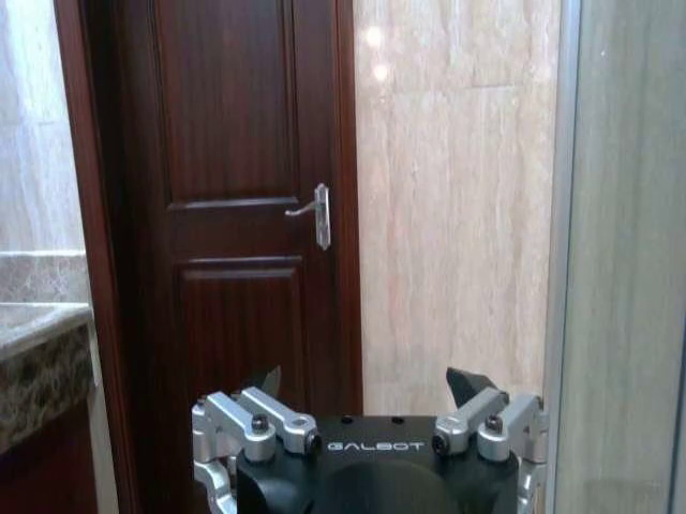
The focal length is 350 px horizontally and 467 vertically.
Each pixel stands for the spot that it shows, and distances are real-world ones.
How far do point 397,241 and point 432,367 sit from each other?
279mm

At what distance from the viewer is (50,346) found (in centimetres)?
92.8

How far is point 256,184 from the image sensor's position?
3.463ft

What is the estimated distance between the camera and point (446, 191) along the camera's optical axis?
0.901 metres

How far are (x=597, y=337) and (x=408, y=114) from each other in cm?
56.3

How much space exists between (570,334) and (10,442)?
1.352m

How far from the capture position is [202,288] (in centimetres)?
111.4

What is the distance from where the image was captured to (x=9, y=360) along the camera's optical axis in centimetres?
81.9

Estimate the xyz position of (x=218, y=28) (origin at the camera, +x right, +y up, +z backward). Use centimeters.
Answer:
(-38.4, 50.8, -101.2)

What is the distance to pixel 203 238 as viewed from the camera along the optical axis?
109.4 cm

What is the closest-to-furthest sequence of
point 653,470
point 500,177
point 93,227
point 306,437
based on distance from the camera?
point 306,437 < point 653,470 < point 500,177 < point 93,227

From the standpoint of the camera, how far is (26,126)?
3.334 ft

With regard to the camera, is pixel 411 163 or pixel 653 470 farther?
pixel 411 163

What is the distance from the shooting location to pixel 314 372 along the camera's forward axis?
1.104 meters

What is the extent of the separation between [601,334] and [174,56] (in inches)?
48.10

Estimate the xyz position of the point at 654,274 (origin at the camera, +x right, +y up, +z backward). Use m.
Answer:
(0.506, -0.016, -0.590)

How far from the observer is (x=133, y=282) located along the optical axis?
43.67 inches

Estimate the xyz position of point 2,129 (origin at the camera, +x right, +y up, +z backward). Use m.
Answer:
(-1.018, 0.291, -1.023)

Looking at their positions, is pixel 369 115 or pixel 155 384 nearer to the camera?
pixel 369 115

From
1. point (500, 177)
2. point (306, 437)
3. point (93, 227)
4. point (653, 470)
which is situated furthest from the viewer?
point (93, 227)

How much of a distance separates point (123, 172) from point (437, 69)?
0.949 metres

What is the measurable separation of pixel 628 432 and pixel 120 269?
4.263 ft

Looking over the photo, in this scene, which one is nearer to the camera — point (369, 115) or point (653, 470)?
point (653, 470)
